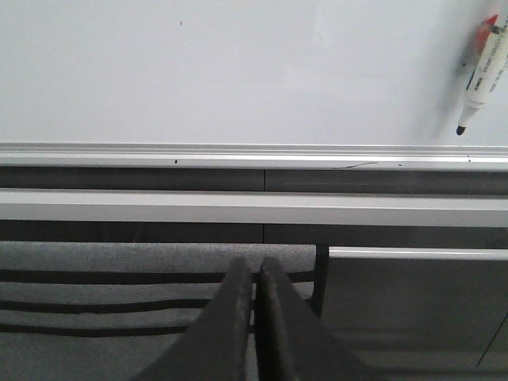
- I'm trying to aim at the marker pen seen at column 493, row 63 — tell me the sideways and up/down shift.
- Right: 14.1 cm / up: 5.2 cm.
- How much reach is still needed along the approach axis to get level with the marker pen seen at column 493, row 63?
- 13.8 cm.
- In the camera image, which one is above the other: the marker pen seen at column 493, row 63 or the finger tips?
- The marker pen seen at column 493, row 63.
